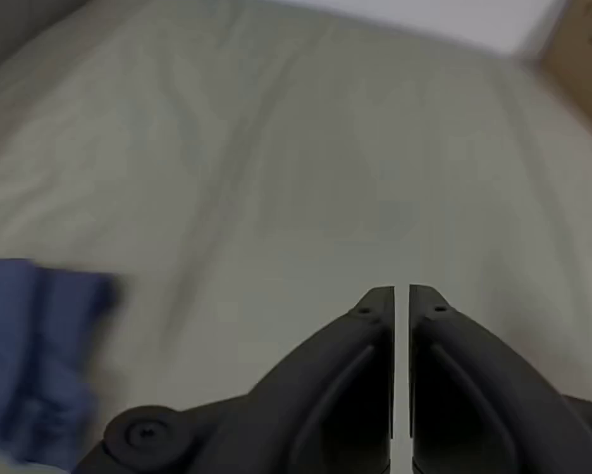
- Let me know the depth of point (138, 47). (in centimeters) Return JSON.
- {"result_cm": 58.5}
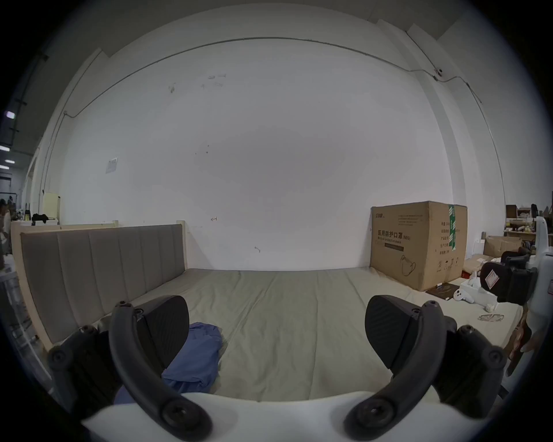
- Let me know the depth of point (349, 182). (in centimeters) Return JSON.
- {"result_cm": 121.0}
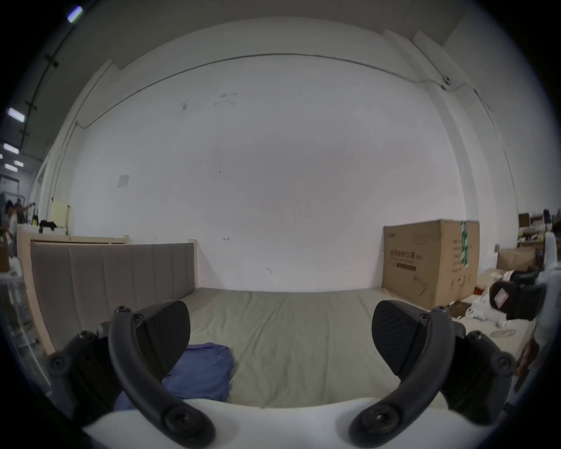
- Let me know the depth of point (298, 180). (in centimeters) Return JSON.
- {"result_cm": 124.5}
